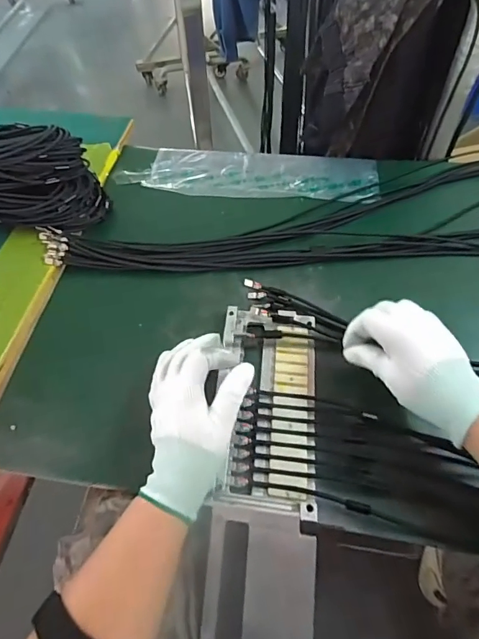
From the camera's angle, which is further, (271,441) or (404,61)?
(404,61)

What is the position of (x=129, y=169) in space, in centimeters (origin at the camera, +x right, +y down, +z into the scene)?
(-17.4, -23.9, 63.6)

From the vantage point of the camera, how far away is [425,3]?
0.452m

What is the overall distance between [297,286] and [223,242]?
0.373ft

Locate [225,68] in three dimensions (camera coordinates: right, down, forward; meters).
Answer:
(-0.072, -1.286, 2.007)

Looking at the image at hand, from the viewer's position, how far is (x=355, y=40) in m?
0.516

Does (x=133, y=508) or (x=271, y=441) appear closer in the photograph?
(x=133, y=508)

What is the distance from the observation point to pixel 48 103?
225.5 cm

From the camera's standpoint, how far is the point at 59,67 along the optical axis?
225.1 centimetres

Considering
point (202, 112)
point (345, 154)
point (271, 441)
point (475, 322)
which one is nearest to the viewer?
point (271, 441)

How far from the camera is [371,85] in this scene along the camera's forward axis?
53.6cm

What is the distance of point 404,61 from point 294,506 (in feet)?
1.739

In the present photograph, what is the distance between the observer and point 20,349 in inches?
18.55

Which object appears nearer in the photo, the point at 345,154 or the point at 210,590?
the point at 210,590

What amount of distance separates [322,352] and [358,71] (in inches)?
14.17

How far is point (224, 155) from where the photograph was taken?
2.128 feet

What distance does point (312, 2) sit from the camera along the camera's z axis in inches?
29.09

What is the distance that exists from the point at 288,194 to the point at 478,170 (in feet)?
0.922

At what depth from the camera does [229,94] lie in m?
2.066

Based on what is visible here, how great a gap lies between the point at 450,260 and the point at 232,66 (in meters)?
1.925

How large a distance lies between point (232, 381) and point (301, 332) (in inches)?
5.08

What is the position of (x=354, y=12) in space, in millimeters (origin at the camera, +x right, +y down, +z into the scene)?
(153, -407, 518)

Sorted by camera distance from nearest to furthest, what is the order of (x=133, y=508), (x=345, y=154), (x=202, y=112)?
1. (x=133, y=508)
2. (x=345, y=154)
3. (x=202, y=112)
